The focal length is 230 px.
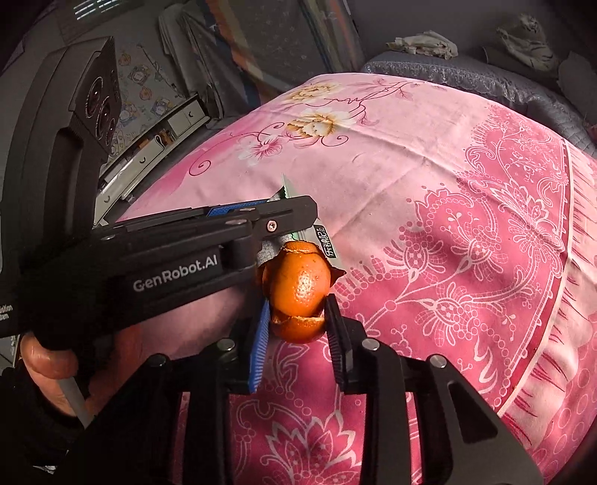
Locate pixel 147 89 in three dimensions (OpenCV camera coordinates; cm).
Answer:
(-175.3, -177.7, 176.8)

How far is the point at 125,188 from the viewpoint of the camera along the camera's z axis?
75.90 inches

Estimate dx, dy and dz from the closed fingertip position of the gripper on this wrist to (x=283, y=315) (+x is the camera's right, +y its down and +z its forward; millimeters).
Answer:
(-9, 1, -15)

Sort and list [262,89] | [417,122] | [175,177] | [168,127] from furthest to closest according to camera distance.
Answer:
[168,127]
[262,89]
[175,177]
[417,122]

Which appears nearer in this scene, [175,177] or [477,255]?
[477,255]

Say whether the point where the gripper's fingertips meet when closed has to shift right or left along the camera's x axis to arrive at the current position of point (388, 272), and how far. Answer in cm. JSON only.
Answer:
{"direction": "right", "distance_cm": 5.5}

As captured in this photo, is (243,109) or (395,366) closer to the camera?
(395,366)

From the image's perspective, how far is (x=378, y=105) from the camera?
25.8 centimetres

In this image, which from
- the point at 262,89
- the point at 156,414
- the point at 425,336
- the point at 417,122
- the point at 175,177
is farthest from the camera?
the point at 262,89

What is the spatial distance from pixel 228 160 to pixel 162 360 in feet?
0.876

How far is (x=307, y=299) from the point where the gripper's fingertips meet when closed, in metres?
0.016

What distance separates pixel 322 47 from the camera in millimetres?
1263

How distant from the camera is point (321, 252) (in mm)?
128

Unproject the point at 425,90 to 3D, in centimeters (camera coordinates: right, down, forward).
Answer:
(19.7, -23.6, 25.5)

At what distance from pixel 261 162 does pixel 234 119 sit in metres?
2.449

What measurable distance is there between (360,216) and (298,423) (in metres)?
0.143

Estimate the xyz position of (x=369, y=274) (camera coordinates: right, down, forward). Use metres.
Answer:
(0.044, 0.020, 0.137)

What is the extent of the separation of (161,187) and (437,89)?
0.467 meters

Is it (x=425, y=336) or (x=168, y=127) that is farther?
(x=168, y=127)

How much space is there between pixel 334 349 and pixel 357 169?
0.158m

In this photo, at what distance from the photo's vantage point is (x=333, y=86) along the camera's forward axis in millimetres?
346

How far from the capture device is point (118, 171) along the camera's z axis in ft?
5.962

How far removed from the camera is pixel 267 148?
0.265m

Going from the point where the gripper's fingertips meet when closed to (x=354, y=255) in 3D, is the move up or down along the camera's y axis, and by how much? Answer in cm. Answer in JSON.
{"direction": "up", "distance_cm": 2.8}

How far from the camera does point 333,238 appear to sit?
161 millimetres

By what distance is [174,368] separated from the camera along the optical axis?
6.7 cm

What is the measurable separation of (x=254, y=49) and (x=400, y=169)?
2168mm
